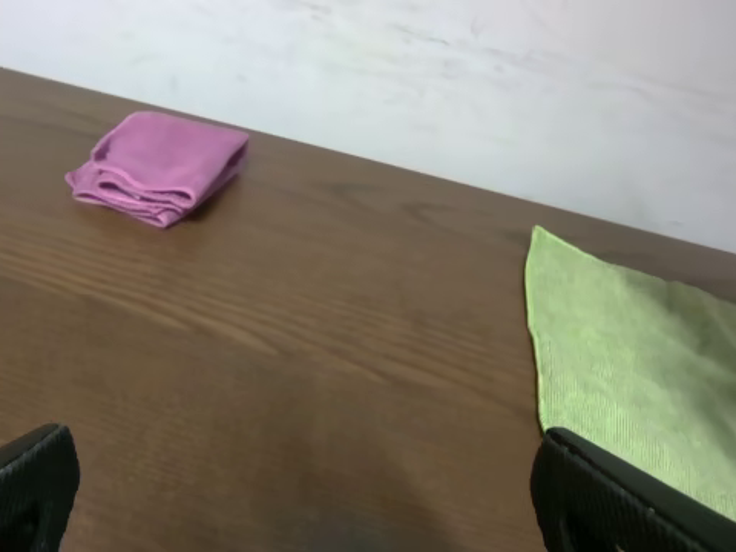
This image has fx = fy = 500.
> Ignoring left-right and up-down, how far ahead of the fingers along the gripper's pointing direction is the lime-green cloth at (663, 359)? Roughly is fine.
10 inches
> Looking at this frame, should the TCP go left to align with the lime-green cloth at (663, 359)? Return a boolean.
false
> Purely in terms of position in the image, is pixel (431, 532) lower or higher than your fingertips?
lower
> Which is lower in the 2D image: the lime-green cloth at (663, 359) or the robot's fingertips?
the robot's fingertips
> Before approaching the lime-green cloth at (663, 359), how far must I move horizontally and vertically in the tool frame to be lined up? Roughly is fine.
12 inches right, 7 inches down
